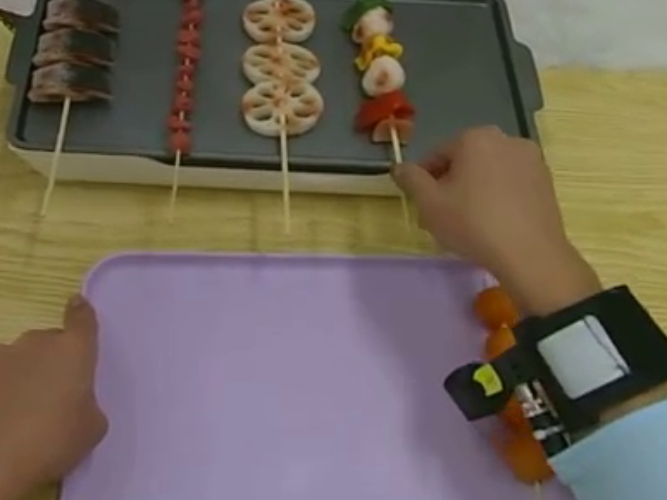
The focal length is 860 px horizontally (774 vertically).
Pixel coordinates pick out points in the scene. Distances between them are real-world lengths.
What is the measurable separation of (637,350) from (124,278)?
12.41 inches

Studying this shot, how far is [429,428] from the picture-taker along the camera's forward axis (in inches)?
22.03

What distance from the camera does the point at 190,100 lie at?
569 millimetres

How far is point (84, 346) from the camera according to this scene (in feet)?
1.575

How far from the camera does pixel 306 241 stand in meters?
0.616

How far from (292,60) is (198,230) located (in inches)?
5.87

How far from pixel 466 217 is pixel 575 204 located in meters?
0.221

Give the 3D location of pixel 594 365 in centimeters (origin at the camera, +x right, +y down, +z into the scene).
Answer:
(11.7, 5.7, 42.5)

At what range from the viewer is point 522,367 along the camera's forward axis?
46.1cm

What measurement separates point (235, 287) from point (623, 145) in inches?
13.31

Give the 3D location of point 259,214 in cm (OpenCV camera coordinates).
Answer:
(-5.3, -2.8, 61.9)

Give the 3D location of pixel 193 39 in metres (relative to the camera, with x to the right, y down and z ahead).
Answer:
(-0.099, -0.165, 0.597)

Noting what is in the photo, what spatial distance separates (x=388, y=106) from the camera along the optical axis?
1.915 feet

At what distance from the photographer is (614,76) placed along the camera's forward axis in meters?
0.753

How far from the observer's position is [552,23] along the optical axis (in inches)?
27.78

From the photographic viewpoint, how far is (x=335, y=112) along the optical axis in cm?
60.7
